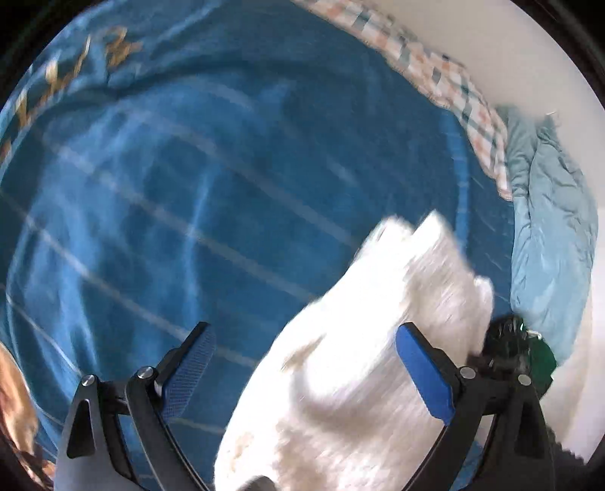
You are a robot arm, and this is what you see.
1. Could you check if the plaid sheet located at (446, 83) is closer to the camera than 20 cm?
no
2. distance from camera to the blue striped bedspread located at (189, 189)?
About 16 cm.
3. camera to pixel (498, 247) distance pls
Depth: 37 cm.
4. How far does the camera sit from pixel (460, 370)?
7 cm or so.
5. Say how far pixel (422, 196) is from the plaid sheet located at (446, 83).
Roughly 52 cm.
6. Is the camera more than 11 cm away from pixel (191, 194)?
yes
